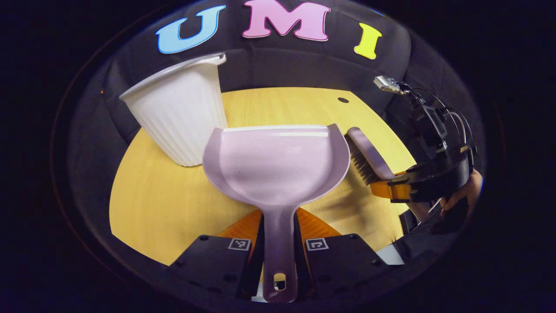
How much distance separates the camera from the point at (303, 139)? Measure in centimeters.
Roughly 18.0 cm.
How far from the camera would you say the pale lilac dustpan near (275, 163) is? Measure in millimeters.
About 169 mm from the camera.
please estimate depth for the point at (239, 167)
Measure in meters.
The depth is 0.166 m.
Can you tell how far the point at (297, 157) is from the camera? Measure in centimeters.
It's 17.3 cm away.
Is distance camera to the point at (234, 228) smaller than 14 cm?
yep
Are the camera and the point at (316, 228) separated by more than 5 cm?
yep
